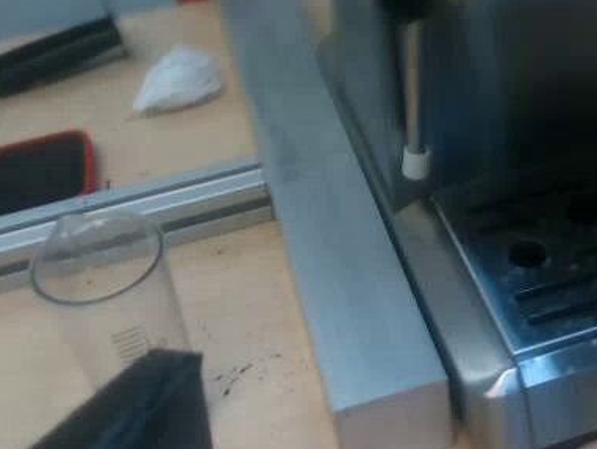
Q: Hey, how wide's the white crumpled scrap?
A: 0.056 m
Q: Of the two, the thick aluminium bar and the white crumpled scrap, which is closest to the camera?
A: the thick aluminium bar
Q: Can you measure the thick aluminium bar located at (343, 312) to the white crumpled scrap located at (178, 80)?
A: 0.277 m
